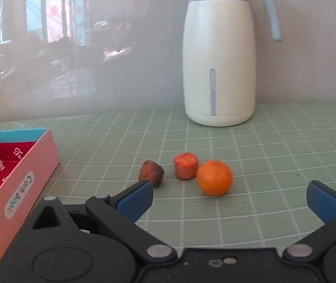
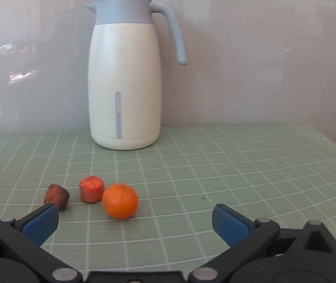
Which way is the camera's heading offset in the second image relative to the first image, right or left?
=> right
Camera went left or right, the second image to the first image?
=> left
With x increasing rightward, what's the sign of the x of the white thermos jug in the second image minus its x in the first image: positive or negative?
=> negative
